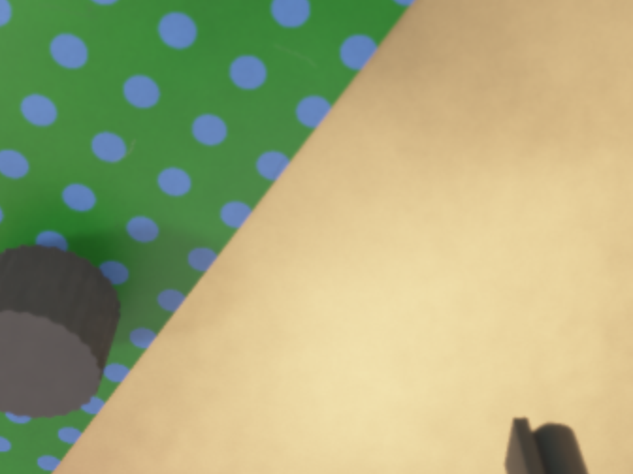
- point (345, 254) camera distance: 6 inches
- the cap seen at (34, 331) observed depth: 6 inches
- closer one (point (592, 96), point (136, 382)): point (592, 96)
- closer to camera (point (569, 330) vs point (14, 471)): point (569, 330)
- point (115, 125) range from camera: 6 inches
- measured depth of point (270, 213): 6 inches
